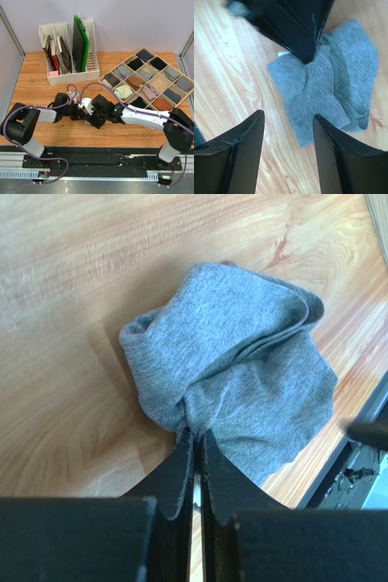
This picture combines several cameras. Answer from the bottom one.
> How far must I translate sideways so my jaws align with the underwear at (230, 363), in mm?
Right 14 millimetres
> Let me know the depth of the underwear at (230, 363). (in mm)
~149 millimetres
